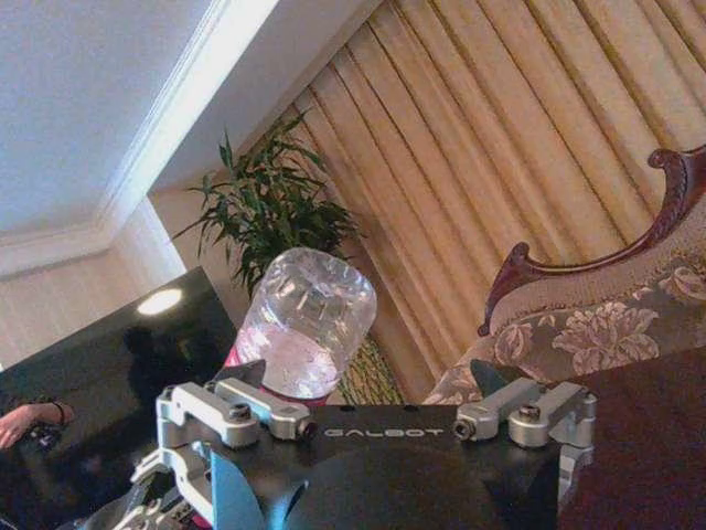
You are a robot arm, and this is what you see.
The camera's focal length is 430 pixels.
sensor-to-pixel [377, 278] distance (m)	2.81
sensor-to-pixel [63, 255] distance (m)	3.03
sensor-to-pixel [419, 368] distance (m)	2.90
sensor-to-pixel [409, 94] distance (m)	2.40
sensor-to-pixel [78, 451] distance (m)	2.28
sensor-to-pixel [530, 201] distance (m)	2.17
